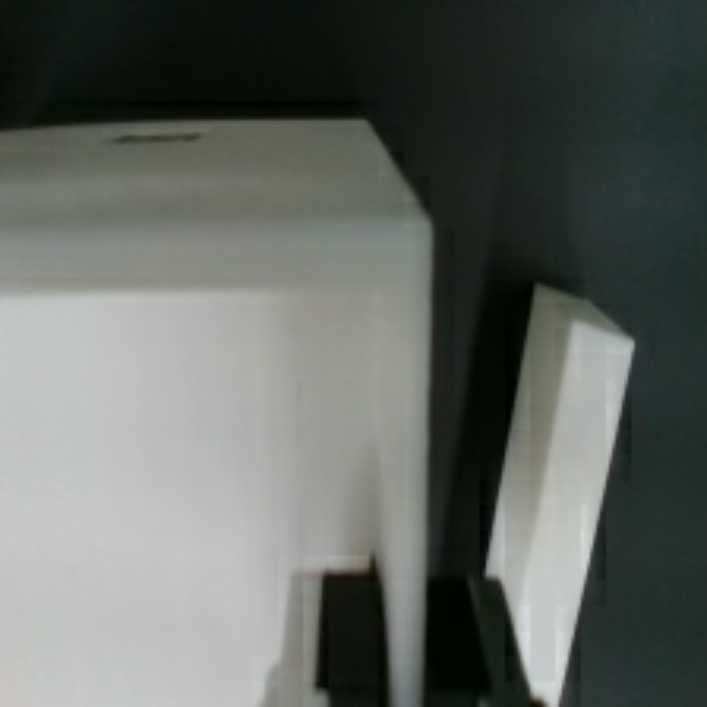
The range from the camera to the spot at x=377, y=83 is 171 millimetres.
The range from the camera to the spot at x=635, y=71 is 174 millimetres.
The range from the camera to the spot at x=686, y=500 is 202 millimetres.
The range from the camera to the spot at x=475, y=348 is 188 millimetres.
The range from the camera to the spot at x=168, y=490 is 142 millimetres.
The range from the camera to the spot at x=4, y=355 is 136 millimetres.
